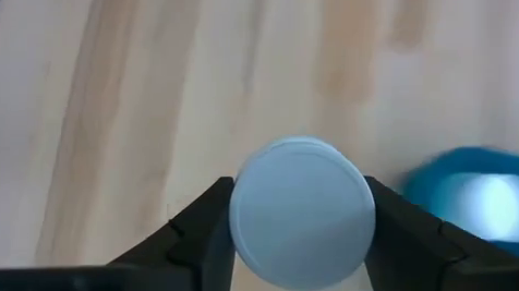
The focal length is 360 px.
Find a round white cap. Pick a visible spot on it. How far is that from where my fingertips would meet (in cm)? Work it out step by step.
Where the fingertips would meet: at (303, 197), depth ≈ 10.9 cm
Round white cap: at (301, 199), depth ≈ 8.9 cm
Forward = object depth - fingertip depth = 8.9 - 10.9 = -2.0 cm
Right of the fingertips ≈ -0.2 cm
Down from the fingertips ≈ -0.3 cm
Total distance = sqrt(forward^2 + right^2 + down^2) = sqrt((-2.0)^2 + (-0.2)^2 + (-0.3)^2) = 2.0 cm
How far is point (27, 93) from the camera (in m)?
0.242
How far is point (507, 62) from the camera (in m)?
0.283
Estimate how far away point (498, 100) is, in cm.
27.6
